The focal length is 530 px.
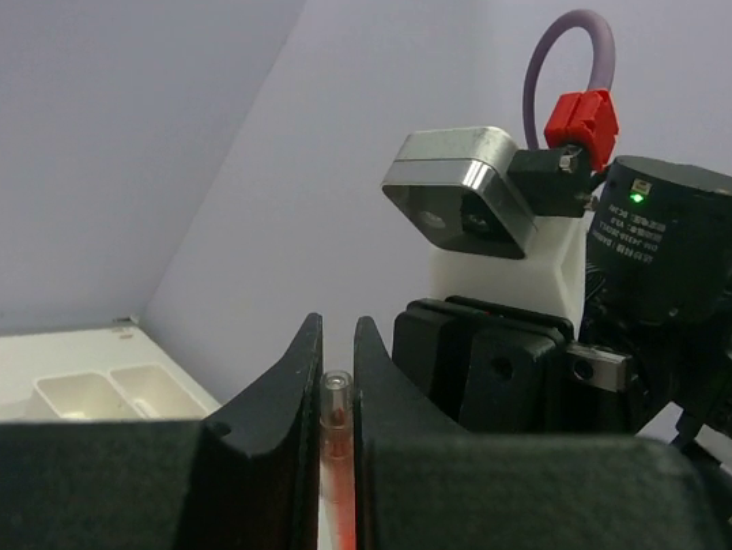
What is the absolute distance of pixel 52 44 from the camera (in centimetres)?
60.2

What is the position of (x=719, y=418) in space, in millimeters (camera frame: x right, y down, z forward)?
(164, 66, 243)

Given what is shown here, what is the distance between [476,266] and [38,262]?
76.8 cm

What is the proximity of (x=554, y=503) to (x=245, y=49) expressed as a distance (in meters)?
0.916

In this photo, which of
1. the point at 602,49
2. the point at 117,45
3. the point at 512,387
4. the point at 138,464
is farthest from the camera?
the point at 117,45

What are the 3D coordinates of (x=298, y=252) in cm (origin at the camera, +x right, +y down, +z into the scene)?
(-11.3, -3.8, 89.5)

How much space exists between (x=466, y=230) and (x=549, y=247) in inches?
1.02

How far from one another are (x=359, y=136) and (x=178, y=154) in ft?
0.968

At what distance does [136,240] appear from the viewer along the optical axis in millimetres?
886

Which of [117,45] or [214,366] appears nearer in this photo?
[117,45]

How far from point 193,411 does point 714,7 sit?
877 millimetres

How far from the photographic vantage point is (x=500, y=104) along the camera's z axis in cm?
77.5

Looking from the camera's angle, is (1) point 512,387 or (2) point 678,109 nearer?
(1) point 512,387

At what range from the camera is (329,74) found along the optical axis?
890 mm

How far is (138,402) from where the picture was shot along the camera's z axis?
753 millimetres

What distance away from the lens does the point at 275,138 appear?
3.034 ft

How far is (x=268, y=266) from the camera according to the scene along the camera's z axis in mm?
917

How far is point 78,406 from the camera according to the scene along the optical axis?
0.671 meters

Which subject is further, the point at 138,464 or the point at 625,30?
the point at 625,30

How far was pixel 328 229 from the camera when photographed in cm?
87.7

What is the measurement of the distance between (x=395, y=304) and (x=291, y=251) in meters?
0.206

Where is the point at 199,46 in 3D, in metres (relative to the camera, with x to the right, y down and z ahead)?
(-0.244, -0.333, 0.768)

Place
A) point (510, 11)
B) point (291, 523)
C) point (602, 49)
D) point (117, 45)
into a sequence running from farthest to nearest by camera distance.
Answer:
point (510, 11)
point (117, 45)
point (602, 49)
point (291, 523)
